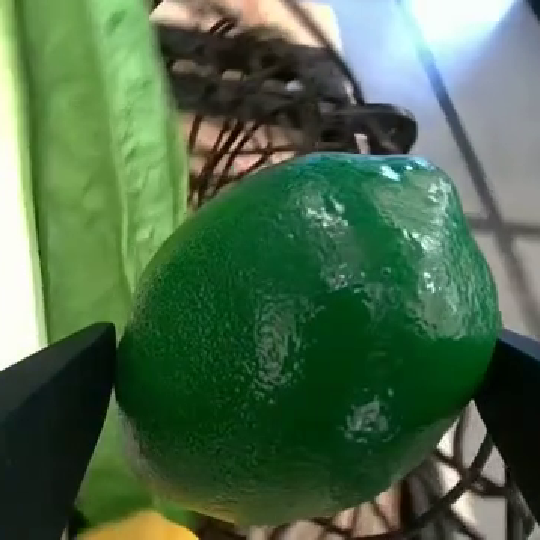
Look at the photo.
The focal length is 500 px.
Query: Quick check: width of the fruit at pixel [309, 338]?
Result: about 7.1 centimeters
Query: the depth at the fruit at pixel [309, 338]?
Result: about 7.7 centimeters
